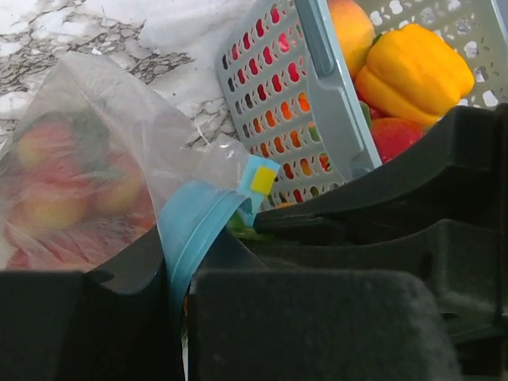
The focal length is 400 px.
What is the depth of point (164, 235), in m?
0.10
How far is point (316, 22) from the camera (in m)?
0.23
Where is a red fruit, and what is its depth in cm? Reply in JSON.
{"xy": [394, 135], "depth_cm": 31.1}
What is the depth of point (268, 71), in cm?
30.1
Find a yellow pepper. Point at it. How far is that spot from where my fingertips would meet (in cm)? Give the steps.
Where the fingertips would meet: at (192, 202), depth: about 14.9 cm
Yellow pepper: at (414, 77), depth: about 31.4 cm
Forward = object depth - fingertip depth = 31.4 - 14.9 = 16.5 cm
Right of the fingertips: about 16.9 cm
Down from the fingertips: about -7.9 cm
Straight-line distance = sqrt(forward^2 + right^2 + down^2) = sqrt(16.5^2 + 16.9^2 + (-7.9)^2) = 24.9 cm
